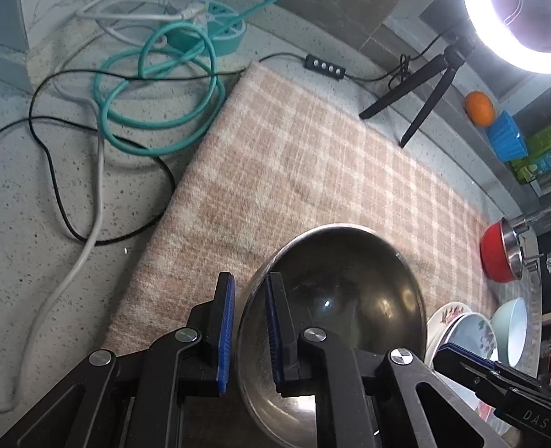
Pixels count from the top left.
(1) Quick one: depth of the surface at (427, 33)? (in inches)
Solution: 15.9 inches
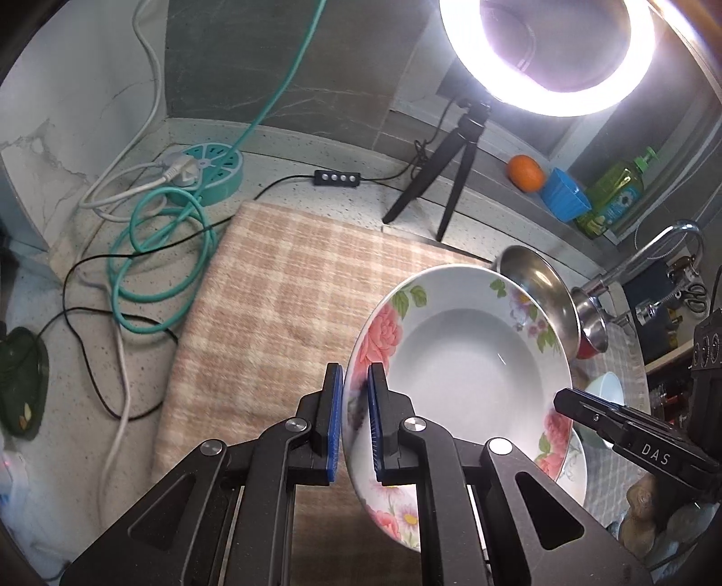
(2) Quick one: depth of the surface at (396, 240)? (in inches)
Solution: 12.6 inches
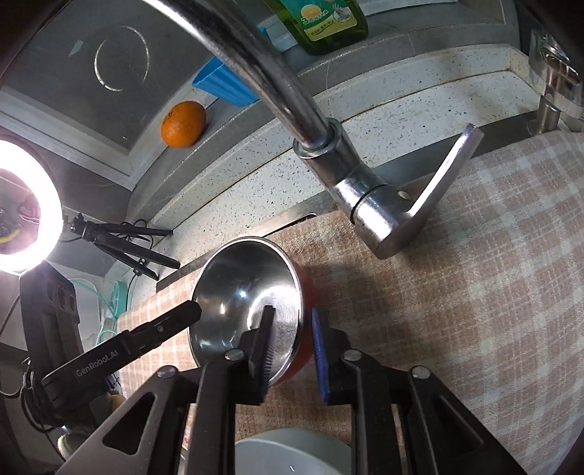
(3) Quick one: depth of the surface at (313, 178)? (in inches)
Solution: 10.0 inches
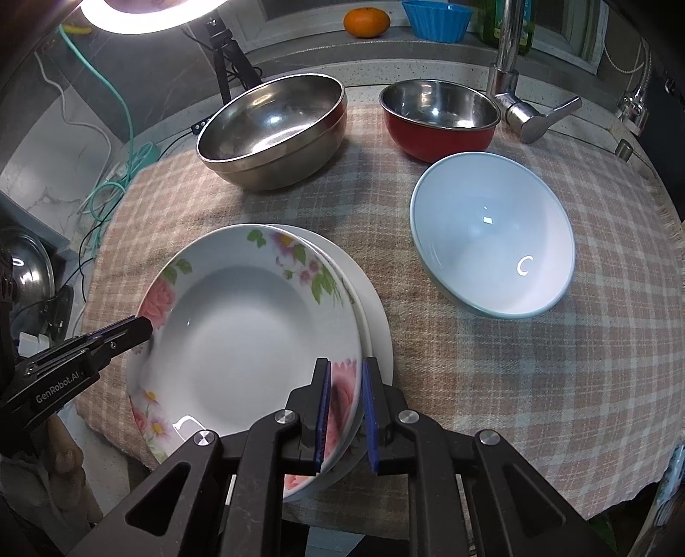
(4) Quick one: depth of the surface at (172, 370)? (in inches)
Solution: 6.4 inches
